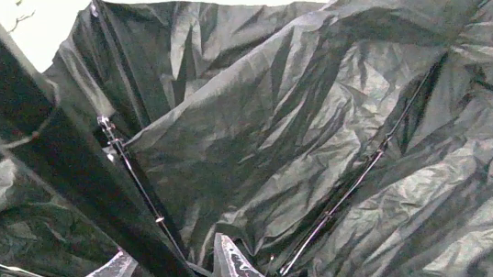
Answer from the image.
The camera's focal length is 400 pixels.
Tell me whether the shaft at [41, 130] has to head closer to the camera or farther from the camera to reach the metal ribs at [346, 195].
farther
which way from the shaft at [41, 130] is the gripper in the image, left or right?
right
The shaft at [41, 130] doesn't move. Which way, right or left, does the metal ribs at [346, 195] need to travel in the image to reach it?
left
